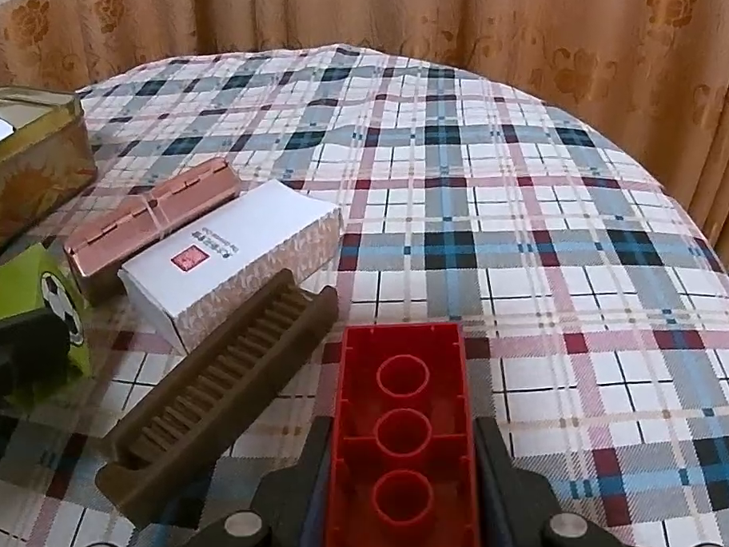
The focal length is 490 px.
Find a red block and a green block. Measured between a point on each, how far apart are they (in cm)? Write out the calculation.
Red block: at (401, 480), depth ≈ 9.8 cm
Green block: at (28, 281), depth ≈ 11.6 cm
Difference across the image ≈ 12.0 cm
Depth difference = 11.6 - 9.8 = 1.8 cm
Distance = √(difference across the image² + depth difference²) = √(12.0² + 1.8²) = 12.1 cm
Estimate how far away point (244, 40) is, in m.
0.548
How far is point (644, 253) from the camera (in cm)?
19.3
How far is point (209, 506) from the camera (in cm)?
12.0
